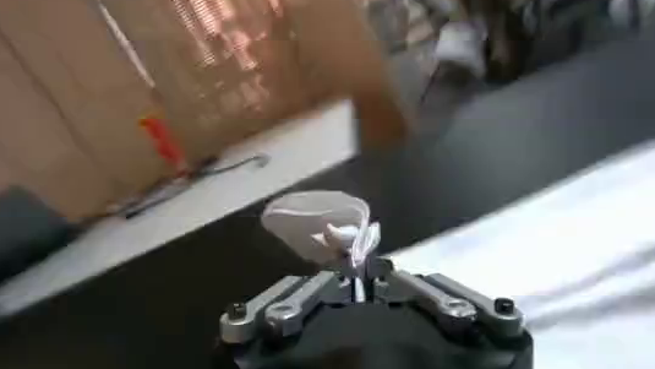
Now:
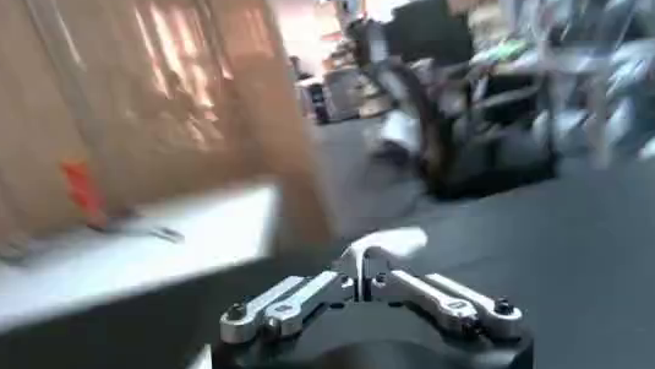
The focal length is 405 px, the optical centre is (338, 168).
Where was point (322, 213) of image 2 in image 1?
[403, 122]
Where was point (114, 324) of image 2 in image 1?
[235, 233]
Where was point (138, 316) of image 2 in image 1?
[256, 223]
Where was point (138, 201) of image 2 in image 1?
[223, 146]
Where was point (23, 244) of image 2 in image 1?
[129, 201]
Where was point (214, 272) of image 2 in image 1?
[318, 175]
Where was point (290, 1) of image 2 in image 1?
out of view
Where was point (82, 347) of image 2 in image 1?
[212, 255]
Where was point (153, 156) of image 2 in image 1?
[223, 100]
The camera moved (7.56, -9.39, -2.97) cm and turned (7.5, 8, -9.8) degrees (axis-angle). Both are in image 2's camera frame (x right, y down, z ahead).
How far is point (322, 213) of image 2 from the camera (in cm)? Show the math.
Match in image 1: (403, 122)
Lens distortion: small
With the camera's turn undone = (403, 122) rotated by (-7.5, -8, 9.8) degrees = (348, 182)
Disparity in y = 182 - 213 = -31 px
Pixels from centre = 182 - 168 = 14 px
Depth = (focal length * move down - pixels from centre * move ahead) / disparity = (405 * (-9.39) - 14 * (-2.97)) / (-31) = (-3802.95 - (-41.58)) / (-31) = -3761.37 / (-31) = 121.3 cm
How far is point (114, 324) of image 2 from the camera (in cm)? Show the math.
Match in image 1: (235, 233)
Lens distortion: small
With the camera's turn undone = (235, 233) rotated by (-7.5, -8, 9.8) degrees = (153, 268)
Disparity in y = 268 - 324 = -56 px
Pixels from centre = 268 - 168 = 100 px
Depth = (focal length * move down - pixels from centre * move ahead) / disparity = (405 * (-9.39) - 100 * (-2.97)) / (-56) = (-3802.95 - (-297)) / (-56) = -3505.95 / (-56) = 62.6 cm
